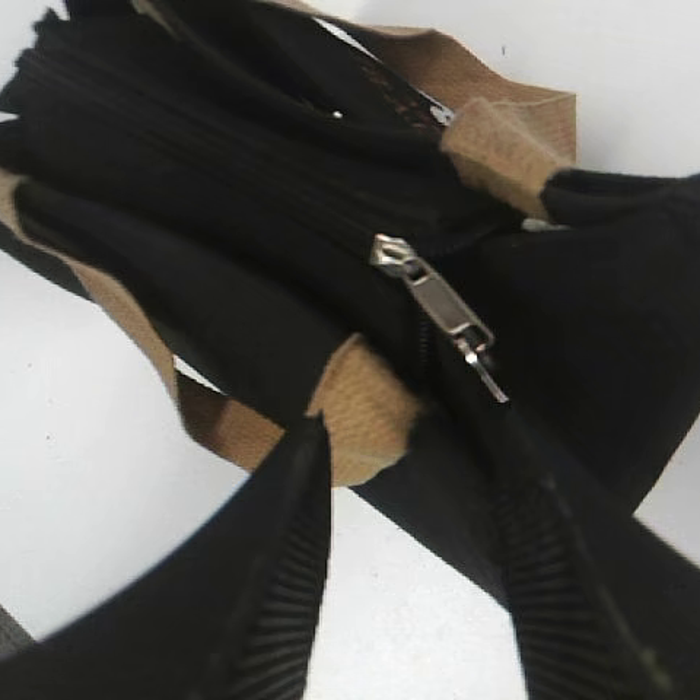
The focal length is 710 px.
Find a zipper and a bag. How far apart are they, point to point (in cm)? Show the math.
Zipper: at (394, 255), depth ≈ 15.0 cm
Bag: at (362, 232), depth ≈ 15.4 cm
Difference in the image plane ≈ 0.9 cm
Depth difference = 15.4 − 15.0 = 0.4 cm
Distance = √(difference in the image plane² + depth difference²) = √(0.9² + 0.4²) = 1.0 cm
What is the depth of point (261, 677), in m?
0.07
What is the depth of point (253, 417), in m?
0.30
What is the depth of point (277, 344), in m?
0.18
